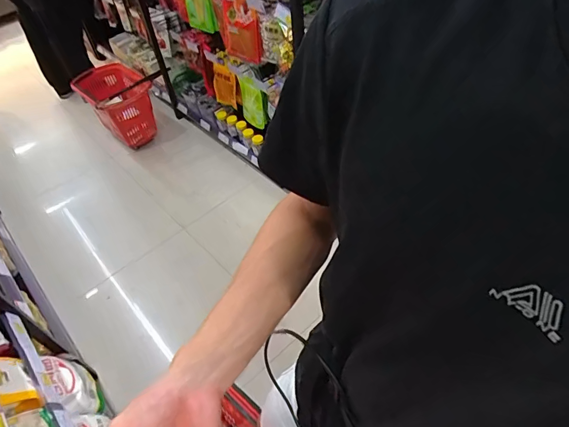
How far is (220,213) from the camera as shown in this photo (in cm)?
189.6

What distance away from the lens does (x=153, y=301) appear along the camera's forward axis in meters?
1.82

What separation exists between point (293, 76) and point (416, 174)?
5.55 inches

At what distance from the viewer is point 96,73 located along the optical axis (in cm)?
202.5

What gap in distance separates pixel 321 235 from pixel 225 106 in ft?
5.63

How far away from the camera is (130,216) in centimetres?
186.8

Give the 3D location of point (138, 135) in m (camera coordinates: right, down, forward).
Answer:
(-0.821, -0.439, 2.228)

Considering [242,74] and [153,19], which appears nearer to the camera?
[242,74]

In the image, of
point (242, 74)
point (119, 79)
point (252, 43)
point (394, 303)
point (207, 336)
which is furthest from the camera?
point (119, 79)

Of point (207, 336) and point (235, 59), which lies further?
point (235, 59)

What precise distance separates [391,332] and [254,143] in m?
1.69

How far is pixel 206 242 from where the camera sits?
6.264 feet

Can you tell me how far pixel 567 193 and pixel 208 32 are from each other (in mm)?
1859

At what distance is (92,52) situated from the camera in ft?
8.13

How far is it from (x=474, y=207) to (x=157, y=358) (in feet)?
6.14

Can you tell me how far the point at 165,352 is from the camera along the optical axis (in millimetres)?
1850

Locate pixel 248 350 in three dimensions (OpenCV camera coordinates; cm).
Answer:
(-3.5, 13.5, 39.1)

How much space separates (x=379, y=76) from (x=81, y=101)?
8.495 feet

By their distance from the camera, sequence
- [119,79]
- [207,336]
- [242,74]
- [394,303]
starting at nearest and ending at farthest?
[394,303] → [207,336] → [242,74] → [119,79]

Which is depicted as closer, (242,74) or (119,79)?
(242,74)

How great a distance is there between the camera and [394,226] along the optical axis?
0.25 meters

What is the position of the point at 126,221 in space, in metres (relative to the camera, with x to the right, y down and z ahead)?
(-0.741, 0.039, 1.855)

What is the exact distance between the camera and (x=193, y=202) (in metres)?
1.91
